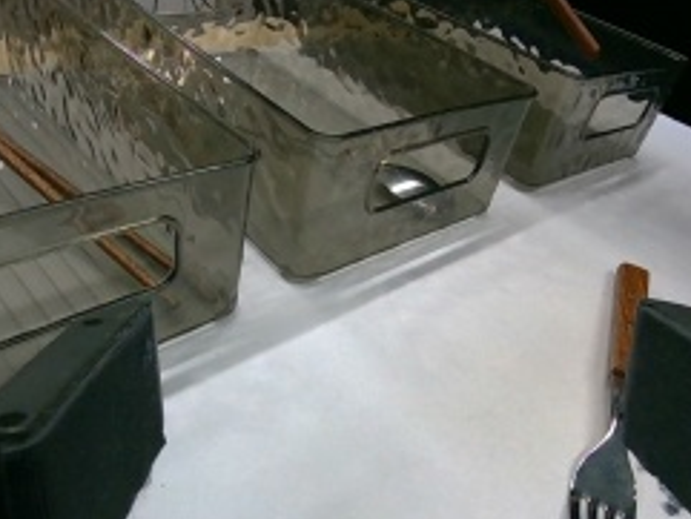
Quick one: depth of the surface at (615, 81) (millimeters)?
Roughly 388 millimeters from the viewpoint.
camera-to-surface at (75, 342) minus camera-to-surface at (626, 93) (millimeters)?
-326 millimeters.
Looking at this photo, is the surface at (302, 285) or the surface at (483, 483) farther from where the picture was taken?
Looks like the surface at (302, 285).
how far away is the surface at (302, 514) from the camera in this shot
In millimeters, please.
That's 198 millimeters.
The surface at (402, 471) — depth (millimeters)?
About 218 millimeters from the camera.
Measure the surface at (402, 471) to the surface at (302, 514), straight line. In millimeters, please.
That's roughly 40 millimeters.
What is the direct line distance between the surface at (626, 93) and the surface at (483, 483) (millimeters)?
Roughly 299 millimeters.
